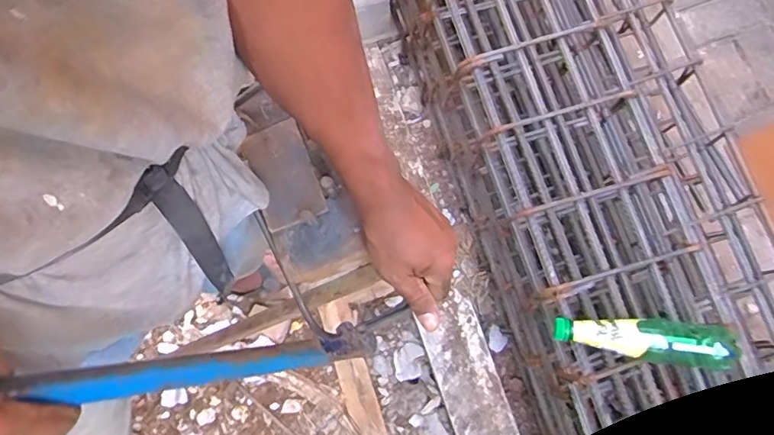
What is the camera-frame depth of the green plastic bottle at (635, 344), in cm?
71.4
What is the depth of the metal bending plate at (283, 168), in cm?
49.1
